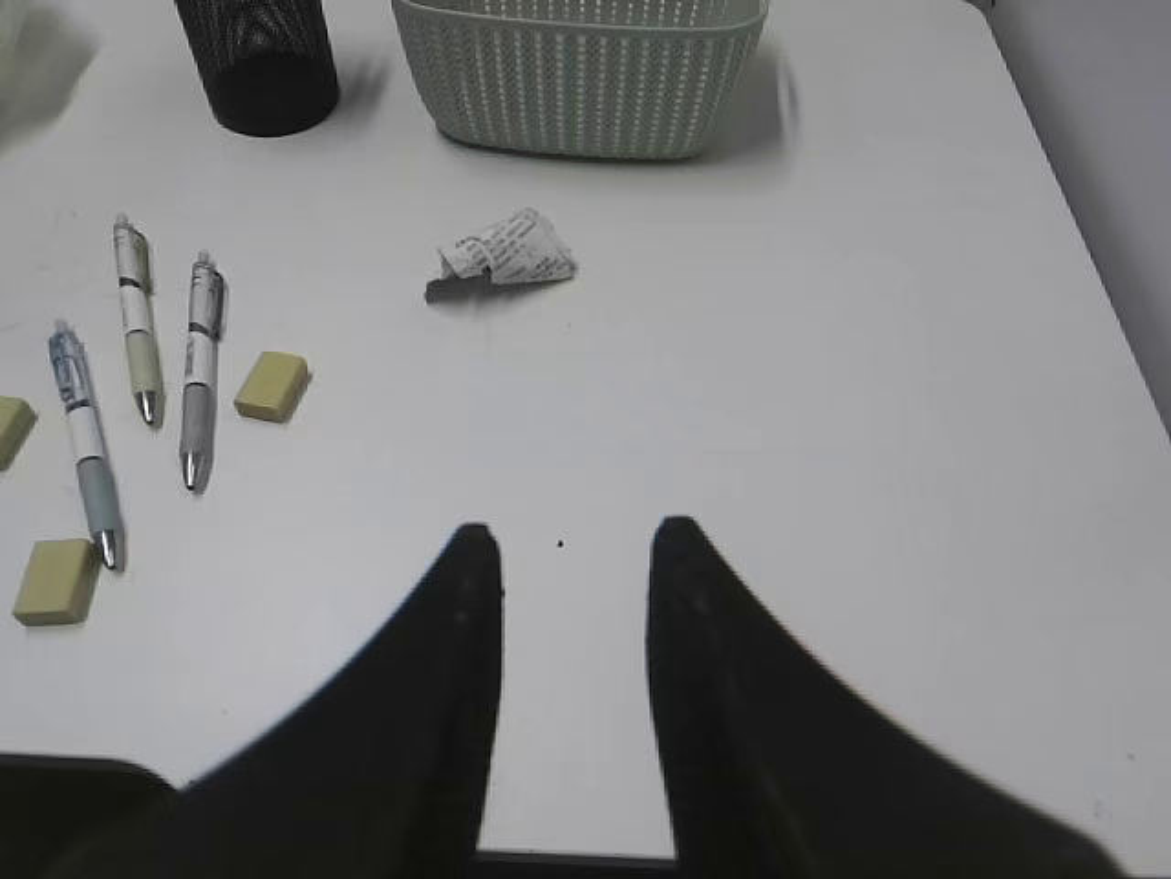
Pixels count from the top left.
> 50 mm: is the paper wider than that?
no
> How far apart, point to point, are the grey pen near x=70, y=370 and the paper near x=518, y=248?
210 mm
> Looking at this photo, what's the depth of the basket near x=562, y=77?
458 mm
